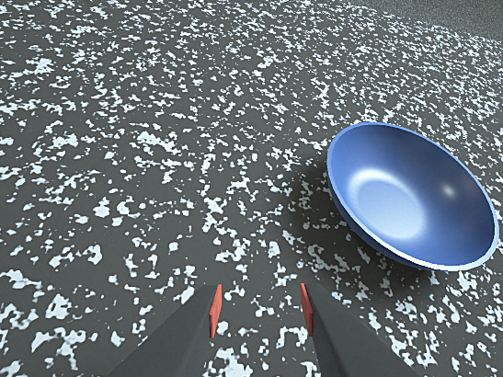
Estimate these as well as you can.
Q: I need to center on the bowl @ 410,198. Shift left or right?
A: right
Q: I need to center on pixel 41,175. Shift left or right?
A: left
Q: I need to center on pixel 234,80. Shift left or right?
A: left
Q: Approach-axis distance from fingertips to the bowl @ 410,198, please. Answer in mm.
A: about 141 millimeters
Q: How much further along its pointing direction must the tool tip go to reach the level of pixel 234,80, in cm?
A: about 20.5 centimeters
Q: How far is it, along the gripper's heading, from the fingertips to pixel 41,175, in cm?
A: about 8.5 centimeters
